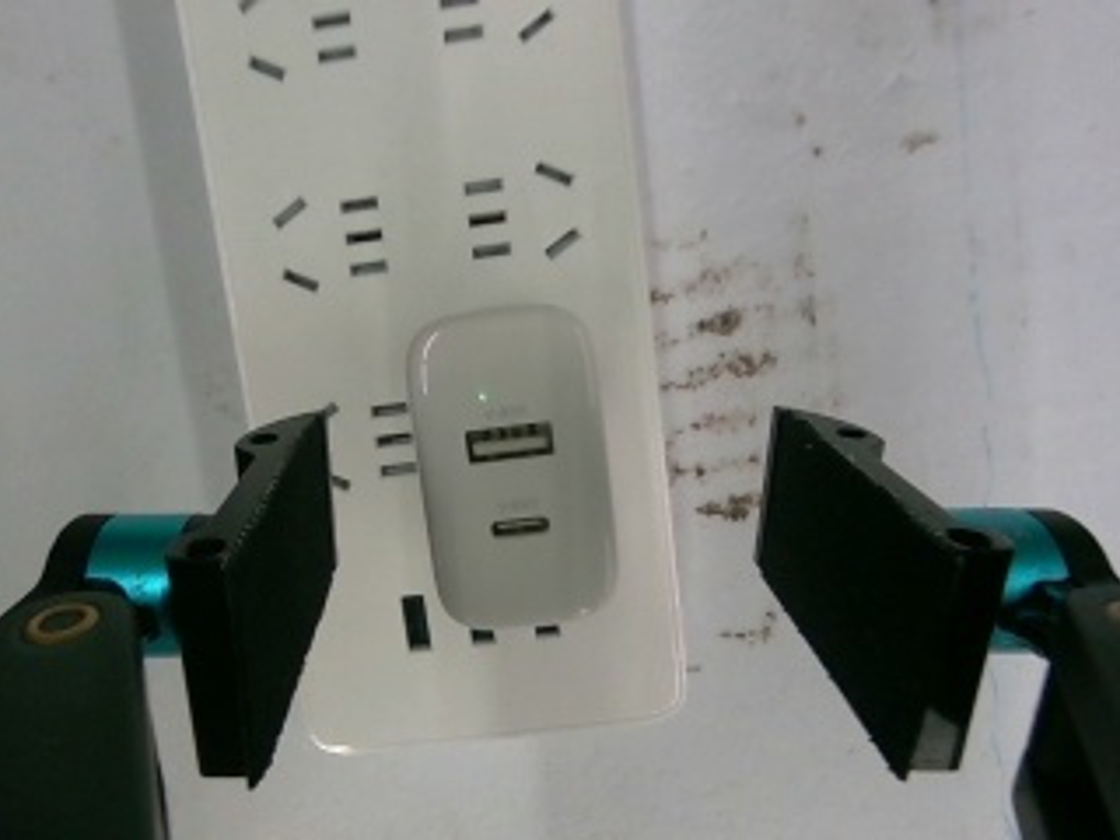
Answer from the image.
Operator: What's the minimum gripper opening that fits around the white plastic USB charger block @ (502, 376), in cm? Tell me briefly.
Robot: Around 3.7 centimetres, I'd say.
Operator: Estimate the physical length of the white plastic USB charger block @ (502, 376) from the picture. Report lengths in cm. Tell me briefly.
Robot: 6.6 centimetres, roughly.
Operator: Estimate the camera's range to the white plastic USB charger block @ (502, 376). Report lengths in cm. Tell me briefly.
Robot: Looks like 15.5 centimetres.
